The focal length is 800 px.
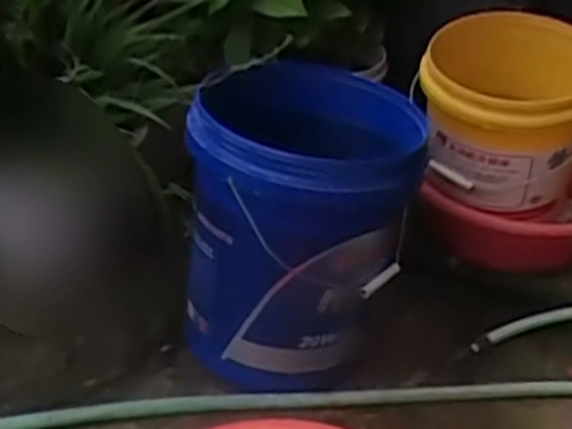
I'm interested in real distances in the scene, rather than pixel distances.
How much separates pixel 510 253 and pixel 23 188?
0.722m

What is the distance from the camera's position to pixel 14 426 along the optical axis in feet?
3.236

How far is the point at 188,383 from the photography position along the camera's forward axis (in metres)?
1.131

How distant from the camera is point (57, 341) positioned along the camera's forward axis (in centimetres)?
116.6

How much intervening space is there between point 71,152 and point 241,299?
318 mm

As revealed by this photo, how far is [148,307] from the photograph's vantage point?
115.0 cm

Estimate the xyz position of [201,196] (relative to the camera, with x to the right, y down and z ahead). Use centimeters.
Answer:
(-11.1, -2.4, 105.7)

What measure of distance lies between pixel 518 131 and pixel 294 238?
1.160 ft

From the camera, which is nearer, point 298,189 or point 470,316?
point 298,189

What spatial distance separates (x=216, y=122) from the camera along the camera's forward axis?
0.977 m

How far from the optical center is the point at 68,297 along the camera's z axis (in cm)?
114.8

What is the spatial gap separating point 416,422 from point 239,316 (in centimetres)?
27.1

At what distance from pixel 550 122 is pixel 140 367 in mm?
653

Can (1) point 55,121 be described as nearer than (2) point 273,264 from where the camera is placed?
No

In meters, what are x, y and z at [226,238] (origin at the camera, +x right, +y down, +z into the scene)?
(-0.074, 0.029, 0.996)

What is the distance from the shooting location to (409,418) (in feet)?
3.460

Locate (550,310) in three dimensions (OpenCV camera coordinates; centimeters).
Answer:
(39.7, 14.4, 119.9)

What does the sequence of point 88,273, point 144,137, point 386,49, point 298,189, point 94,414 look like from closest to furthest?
1. point 298,189
2. point 94,414
3. point 88,273
4. point 144,137
5. point 386,49

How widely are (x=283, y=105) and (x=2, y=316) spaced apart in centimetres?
50.5

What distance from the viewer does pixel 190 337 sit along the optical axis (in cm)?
113.3

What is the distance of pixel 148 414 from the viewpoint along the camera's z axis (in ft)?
3.405

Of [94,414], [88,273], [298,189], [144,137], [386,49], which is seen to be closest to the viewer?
[298,189]

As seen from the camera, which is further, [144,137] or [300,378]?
[144,137]
